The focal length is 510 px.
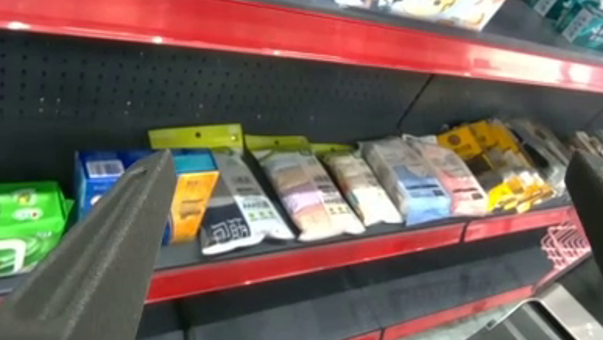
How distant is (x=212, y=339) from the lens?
1100 millimetres

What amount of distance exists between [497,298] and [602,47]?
3.318 ft

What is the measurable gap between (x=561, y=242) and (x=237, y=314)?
704 mm

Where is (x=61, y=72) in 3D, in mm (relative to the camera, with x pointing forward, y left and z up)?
(691, 313, 126)

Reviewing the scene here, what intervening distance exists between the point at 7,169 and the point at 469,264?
4.323 ft

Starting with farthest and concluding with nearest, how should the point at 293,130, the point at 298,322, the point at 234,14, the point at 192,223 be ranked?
the point at 298,322 → the point at 293,130 → the point at 192,223 → the point at 234,14

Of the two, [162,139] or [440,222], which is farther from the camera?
[440,222]

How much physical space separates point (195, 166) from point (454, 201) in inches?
22.59

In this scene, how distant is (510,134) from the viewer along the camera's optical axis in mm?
1234

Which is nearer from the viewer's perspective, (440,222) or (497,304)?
(440,222)

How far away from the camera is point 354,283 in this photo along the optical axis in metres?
1.356

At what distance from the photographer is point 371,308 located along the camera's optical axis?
1.333 meters

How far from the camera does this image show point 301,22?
17.11 inches

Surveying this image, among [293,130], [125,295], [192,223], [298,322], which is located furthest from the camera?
[298,322]

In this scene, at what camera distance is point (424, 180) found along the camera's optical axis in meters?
0.998

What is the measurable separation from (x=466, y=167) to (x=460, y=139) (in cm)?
10.8

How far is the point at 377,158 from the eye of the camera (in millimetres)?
1000

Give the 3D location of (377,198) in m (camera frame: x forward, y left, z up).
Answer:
(0.939, -0.142, -0.055)

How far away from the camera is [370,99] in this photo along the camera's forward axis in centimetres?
101.7

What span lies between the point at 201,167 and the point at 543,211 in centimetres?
92.3

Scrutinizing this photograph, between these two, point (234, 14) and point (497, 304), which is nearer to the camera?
point (234, 14)

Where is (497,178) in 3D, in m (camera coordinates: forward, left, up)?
(1.117, -0.441, -0.021)

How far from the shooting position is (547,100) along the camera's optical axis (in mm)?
1331
